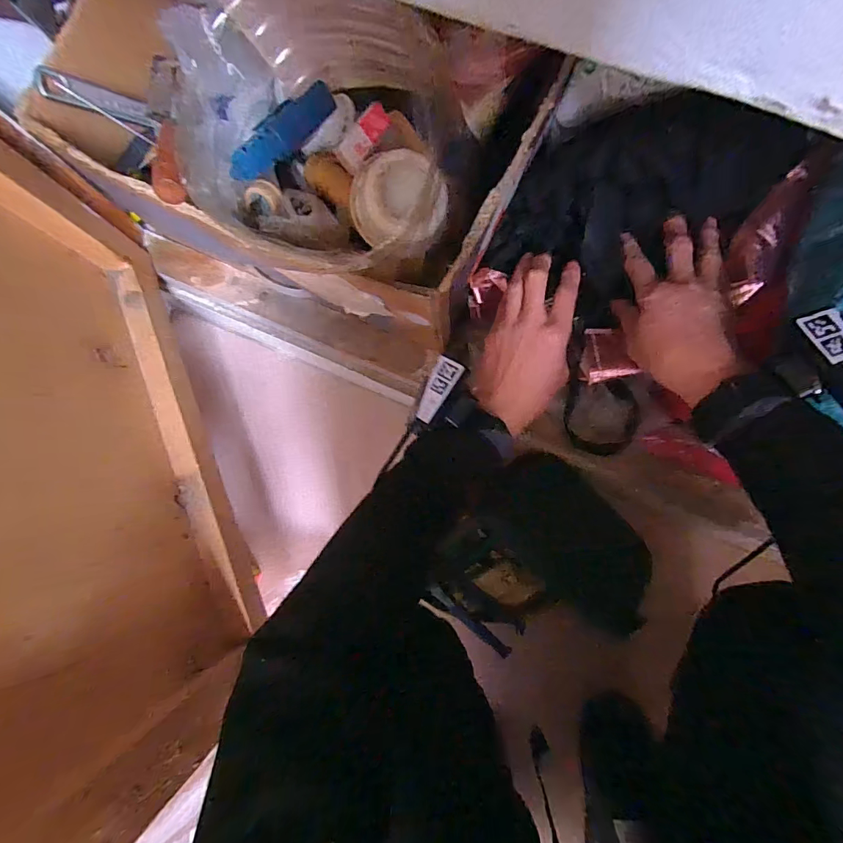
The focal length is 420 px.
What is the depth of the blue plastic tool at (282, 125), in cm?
42.6
